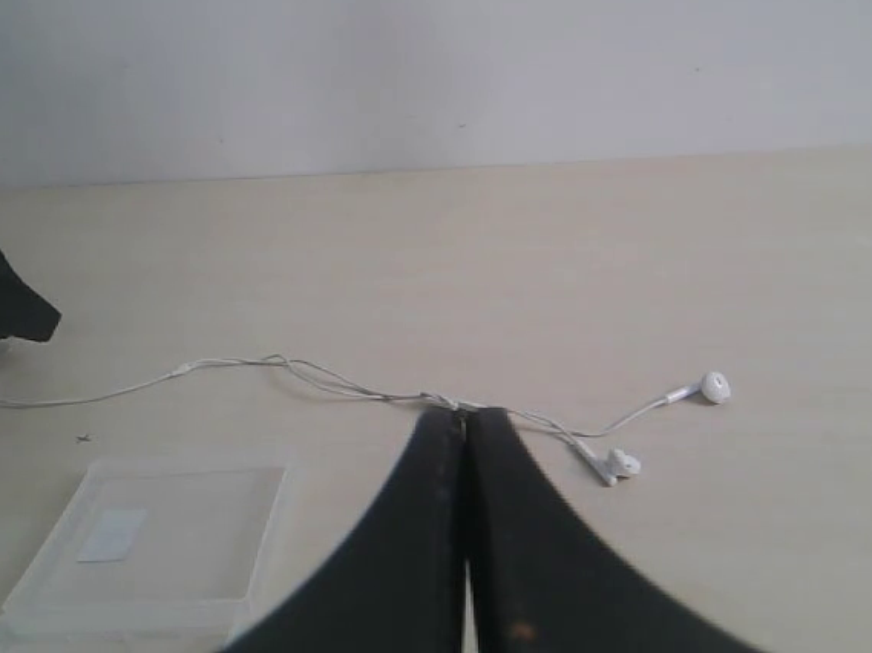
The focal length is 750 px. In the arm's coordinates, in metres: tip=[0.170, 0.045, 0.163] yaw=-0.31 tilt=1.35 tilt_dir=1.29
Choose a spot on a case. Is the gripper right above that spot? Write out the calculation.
Case: pixel (163, 538)
Going straight down, the gripper lands: below the picture
Gap right in the picture ≈ -0.159 m
Gap up in the picture ≈ 0.154 m
Picture right, in the arm's axes = (cos(yaw), sin(yaw)) = (cos(-0.31), sin(-0.31)) = (0.952, -0.305)
Picture up, in the arm's axes = (-sin(yaw), cos(yaw)) = (0.305, 0.952)
Move = gap right · picture right + gap up · picture up = -0.159 · (0.952, -0.305) + 0.154 · (0.305, 0.952) = (-0.104, 0.195) m
Goal = tip + move = (0.170, 0.045) + (-0.104, 0.195) = (0.066, 0.240) m
Distance to move = √((-0.104)² + 0.195²) = 0.221 m
Lined up (within 0.02 m)? 0.221 ≥ 0.02, so no
